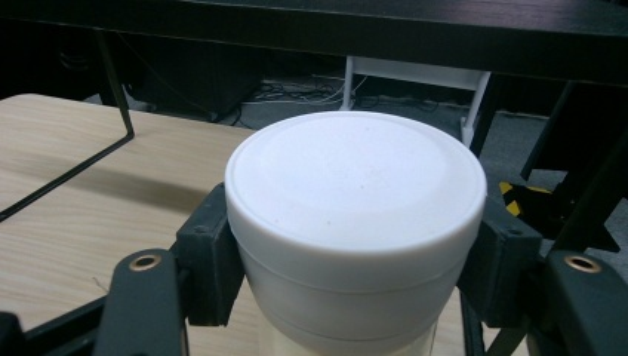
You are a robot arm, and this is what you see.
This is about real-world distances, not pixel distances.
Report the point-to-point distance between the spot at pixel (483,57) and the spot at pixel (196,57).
170 cm
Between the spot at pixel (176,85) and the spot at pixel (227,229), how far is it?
181 cm
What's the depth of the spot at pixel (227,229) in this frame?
8 cm
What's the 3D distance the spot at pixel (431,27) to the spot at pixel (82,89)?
183 cm
